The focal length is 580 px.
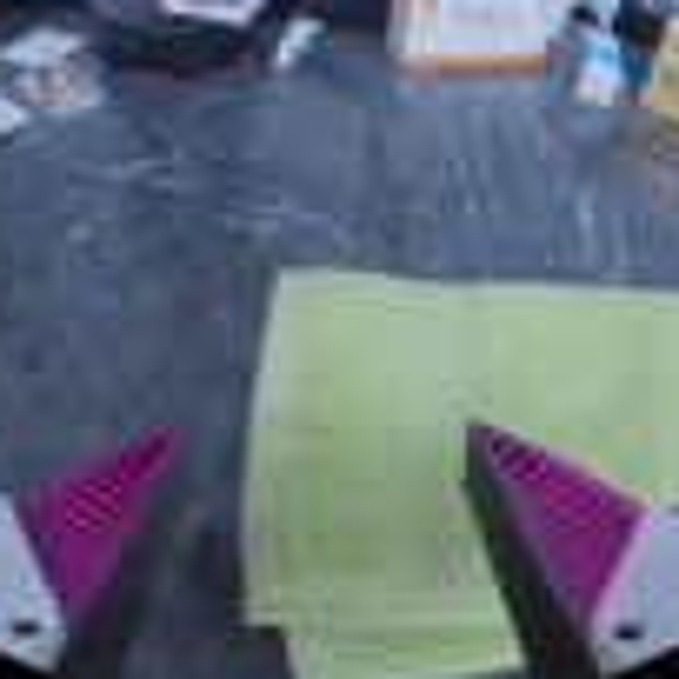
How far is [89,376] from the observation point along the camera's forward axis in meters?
0.28

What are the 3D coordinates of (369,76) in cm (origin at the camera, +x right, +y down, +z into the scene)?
(2.8, -23.5, 48.8)

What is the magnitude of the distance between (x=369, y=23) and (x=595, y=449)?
474 mm

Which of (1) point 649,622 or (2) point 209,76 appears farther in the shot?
(2) point 209,76

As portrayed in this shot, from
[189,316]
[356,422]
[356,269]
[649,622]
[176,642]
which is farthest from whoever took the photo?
[356,269]

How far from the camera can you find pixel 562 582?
0.301ft

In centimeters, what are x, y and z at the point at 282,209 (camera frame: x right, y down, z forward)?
(-3.7, -8.3, 36.9)

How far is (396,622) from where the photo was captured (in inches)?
8.52

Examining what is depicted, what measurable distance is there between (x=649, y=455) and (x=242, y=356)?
215 millimetres

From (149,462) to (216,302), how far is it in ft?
0.63

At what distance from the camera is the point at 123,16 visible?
1.391 ft

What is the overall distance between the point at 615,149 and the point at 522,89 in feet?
0.37

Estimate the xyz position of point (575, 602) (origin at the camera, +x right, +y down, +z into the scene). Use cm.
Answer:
(3.9, 4.7, 8.5)

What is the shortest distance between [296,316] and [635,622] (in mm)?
253

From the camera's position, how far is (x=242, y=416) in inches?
11.02

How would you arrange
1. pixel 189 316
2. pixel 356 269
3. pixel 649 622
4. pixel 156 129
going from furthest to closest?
1. pixel 156 129
2. pixel 356 269
3. pixel 189 316
4. pixel 649 622

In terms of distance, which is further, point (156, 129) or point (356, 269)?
point (156, 129)

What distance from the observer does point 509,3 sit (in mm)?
479

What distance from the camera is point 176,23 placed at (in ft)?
1.37

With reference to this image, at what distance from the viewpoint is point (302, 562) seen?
0.22 meters

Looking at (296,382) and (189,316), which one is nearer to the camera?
(296,382)

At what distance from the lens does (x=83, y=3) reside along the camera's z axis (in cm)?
54.2

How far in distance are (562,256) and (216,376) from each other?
23.5 cm
